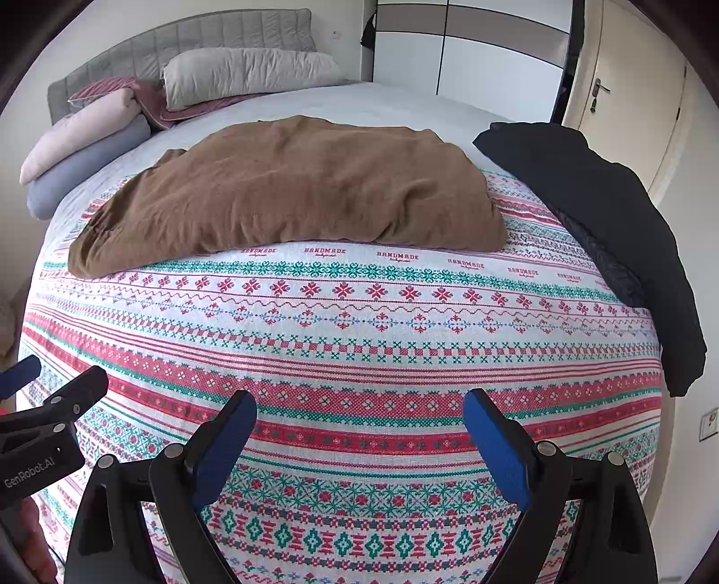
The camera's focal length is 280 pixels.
Measure the straight-line distance from pixel <244, 379> to the bedspread at <359, 359>.
[A] 0.27 metres
[B] 0.05 metres
[C] 0.09 metres
[D] 0.15 metres
[C]
Which sits closer to the camera, pixel <376, 525> or pixel <244, 379>, in this frame?
[A] pixel <244, 379>
[B] pixel <376, 525>
[B]
What is the distance between the camera and the bedspread at <359, 359>?
[A] 0.10 metres
[B] 0.41 metres
[C] 0.21 metres
[D] 0.83 metres
[C]
Camera-wise, pixel <539, 189> or pixel <447, 496>, which is closer?
[A] pixel <447, 496>
[B] pixel <539, 189>
[A]
Which one is less deep in the scene, pixel <530, 455> or pixel <311, 409>?
[A] pixel <530, 455>
[B] pixel <311, 409>
[A]
Based on this photo, what's the distance between pixel <311, 409> and pixel <539, 189>?
[A] 0.21 metres
[B] 0.75 metres
[C] 0.32 metres
[D] 0.49 metres
[D]
